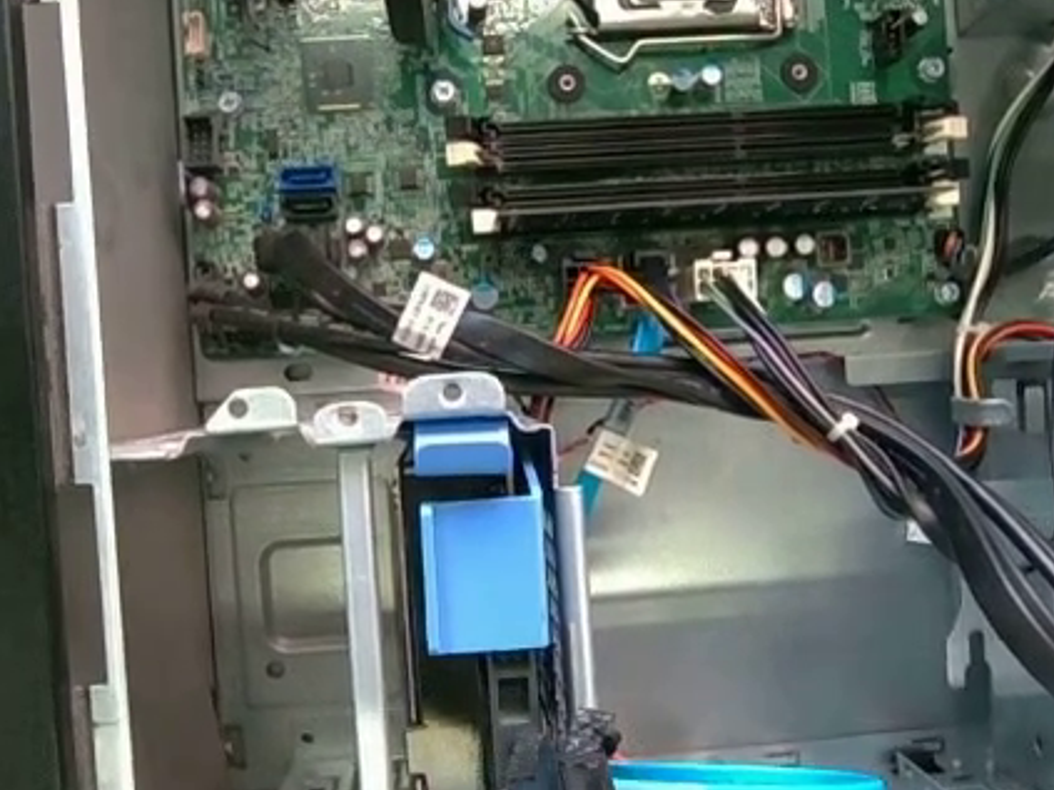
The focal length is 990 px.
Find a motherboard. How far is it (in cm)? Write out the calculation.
Pixel: (517, 33)
Endpoints: (180, 56), (948, 56)
Size in pixels = 948 - 180 = 768 px
Real size: about 24.4 cm
Distance from the camera = focal length * real size / size in pixels = 990 * 24.4 / 768 = 31.5 cm
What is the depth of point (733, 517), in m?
0.332
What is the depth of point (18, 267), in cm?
14.8
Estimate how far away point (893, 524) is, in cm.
33.5
